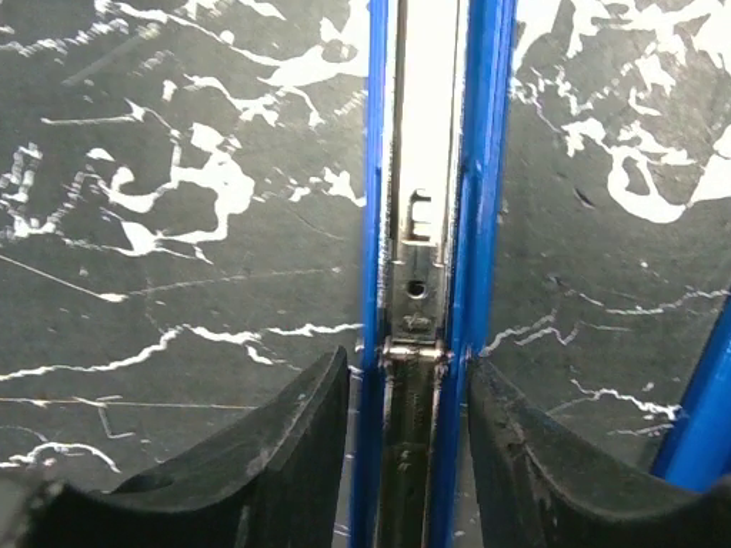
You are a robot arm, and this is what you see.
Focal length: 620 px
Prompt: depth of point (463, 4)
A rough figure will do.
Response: 13 cm.

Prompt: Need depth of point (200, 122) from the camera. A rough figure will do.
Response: 17 cm.

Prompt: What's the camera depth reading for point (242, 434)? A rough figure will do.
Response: 10 cm.

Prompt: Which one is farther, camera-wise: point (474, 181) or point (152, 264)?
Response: Point (152, 264).

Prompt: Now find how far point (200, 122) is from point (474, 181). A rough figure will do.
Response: 7 cm.

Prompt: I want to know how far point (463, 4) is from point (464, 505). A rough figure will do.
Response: 13 cm.

